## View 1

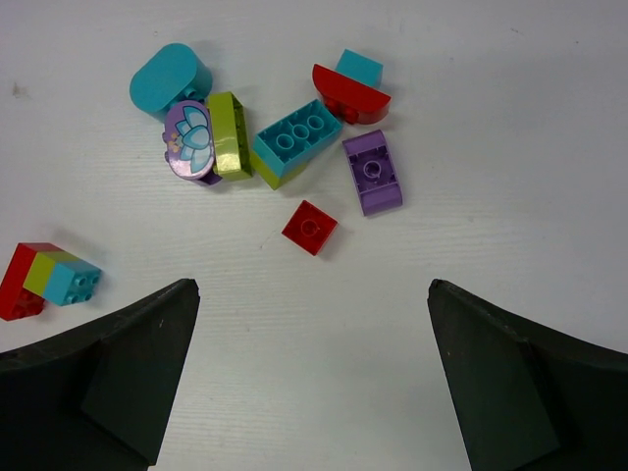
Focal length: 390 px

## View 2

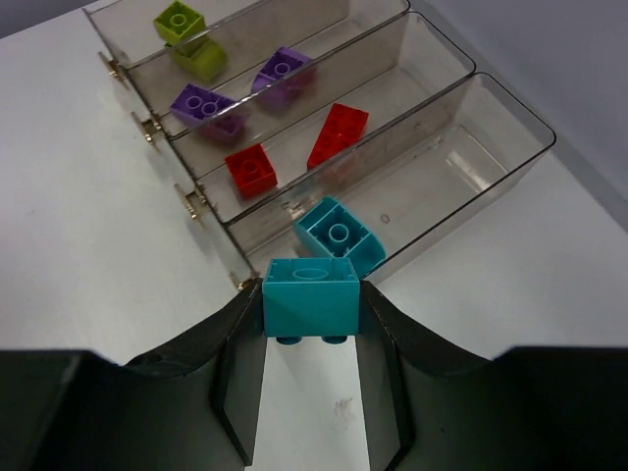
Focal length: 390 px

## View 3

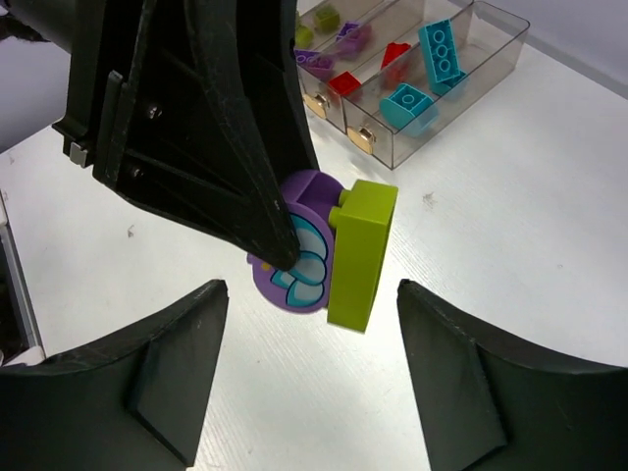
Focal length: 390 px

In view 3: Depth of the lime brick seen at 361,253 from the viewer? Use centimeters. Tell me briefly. It's roughly 15.5 centimeters from the lens.
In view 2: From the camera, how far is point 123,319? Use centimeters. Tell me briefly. 28.6 centimeters from the camera.
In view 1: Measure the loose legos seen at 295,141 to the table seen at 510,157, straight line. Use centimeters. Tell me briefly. Roughly 16.7 centimeters.
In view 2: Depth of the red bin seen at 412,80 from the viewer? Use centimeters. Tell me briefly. It's roughly 35.7 centimeters from the lens.
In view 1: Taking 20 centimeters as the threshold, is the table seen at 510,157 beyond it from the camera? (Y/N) Y
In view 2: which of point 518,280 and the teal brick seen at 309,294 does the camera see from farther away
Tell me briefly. Point 518,280 is more distant.
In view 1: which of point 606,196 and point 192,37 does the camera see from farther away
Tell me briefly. That would be point 192,37.
